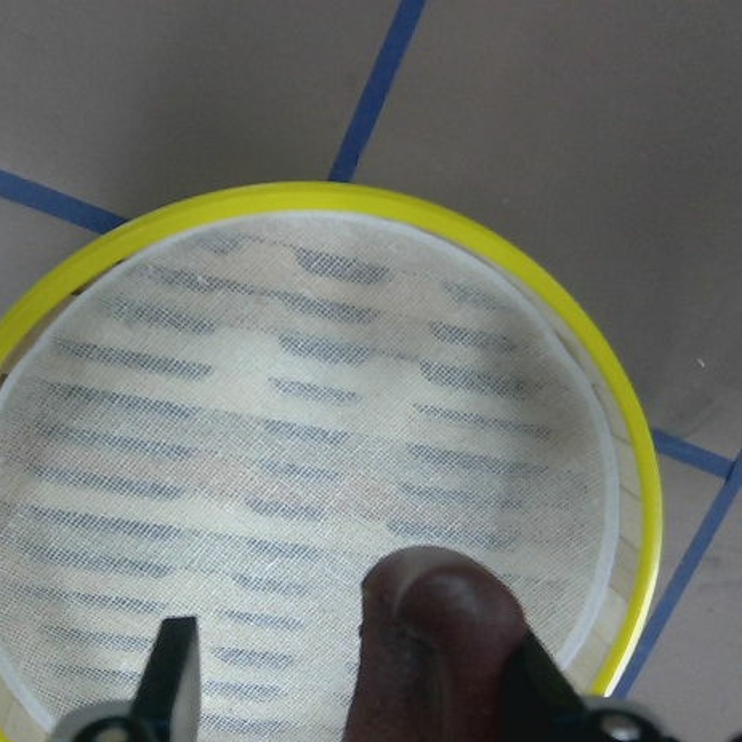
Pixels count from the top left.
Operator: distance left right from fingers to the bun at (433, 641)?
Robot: I'd say 0.018 m to the right.
